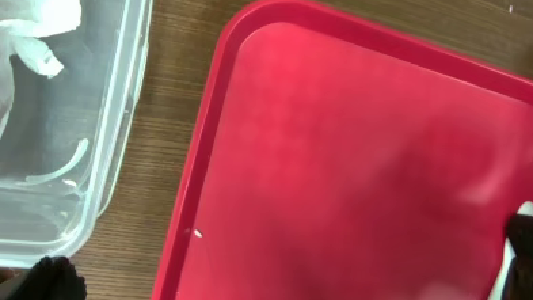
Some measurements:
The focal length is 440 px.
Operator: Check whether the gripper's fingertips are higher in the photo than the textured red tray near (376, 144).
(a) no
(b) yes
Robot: (a) no
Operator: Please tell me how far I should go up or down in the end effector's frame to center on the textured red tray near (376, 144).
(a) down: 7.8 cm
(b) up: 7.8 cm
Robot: (a) down: 7.8 cm
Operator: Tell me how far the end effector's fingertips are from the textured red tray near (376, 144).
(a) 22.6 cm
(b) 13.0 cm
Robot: (a) 22.6 cm
